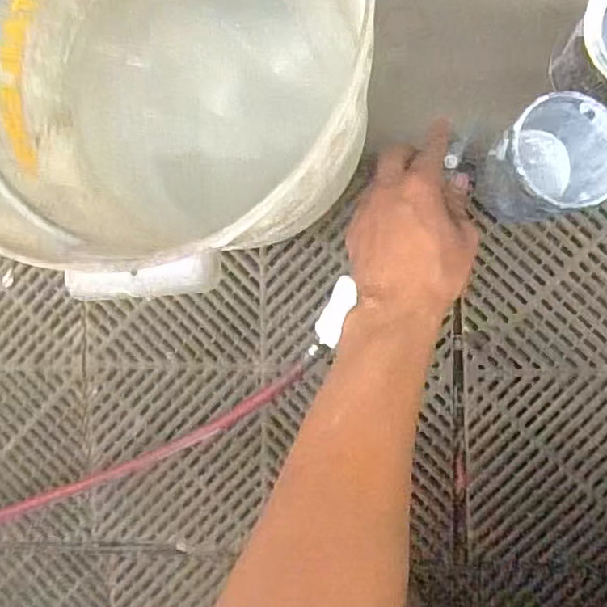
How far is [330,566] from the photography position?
299mm

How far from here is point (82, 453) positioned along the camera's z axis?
0.718 metres

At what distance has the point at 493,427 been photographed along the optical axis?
631 millimetres

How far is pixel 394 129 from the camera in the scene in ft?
1.979

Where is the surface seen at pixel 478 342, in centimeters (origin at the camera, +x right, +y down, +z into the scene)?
(18.0, 3.8, 62.5)

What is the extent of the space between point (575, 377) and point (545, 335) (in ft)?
0.169

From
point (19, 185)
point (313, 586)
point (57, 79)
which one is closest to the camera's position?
point (313, 586)

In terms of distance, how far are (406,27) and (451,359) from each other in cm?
34.5

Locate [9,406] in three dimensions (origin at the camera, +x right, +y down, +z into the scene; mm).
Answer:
(-326, 112, 725)

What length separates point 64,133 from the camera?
1.831 ft

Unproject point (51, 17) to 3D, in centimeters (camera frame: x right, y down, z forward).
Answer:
(-21.3, -24.5, 52.1)

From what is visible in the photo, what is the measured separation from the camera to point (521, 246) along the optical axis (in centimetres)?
60.3

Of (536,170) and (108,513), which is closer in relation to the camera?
(536,170)

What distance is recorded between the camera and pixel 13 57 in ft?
1.615

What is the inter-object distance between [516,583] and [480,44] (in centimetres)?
55.2

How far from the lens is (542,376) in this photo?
0.618 meters

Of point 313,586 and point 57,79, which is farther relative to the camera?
point 57,79

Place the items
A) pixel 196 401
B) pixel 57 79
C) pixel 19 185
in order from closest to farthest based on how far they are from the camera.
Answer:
pixel 19 185 < pixel 57 79 < pixel 196 401

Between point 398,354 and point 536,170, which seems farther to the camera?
point 536,170

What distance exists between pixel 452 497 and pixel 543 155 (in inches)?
14.42

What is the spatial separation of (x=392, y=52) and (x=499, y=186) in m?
0.240

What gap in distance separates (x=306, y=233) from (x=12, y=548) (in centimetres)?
48.2

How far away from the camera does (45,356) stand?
27.65 inches
